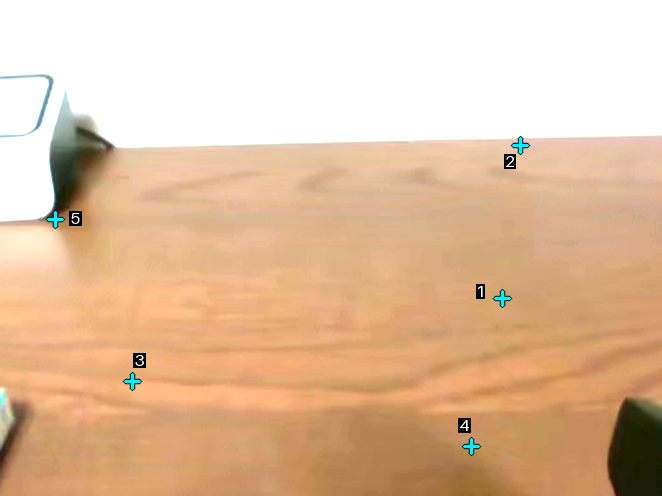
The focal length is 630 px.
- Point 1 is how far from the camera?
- 39.6 centimetres
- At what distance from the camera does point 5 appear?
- 48.1 centimetres
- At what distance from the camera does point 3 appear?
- 33.4 centimetres
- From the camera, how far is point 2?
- 58.9 centimetres
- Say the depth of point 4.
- 29.9 centimetres
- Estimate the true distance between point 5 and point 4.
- 35.7 centimetres
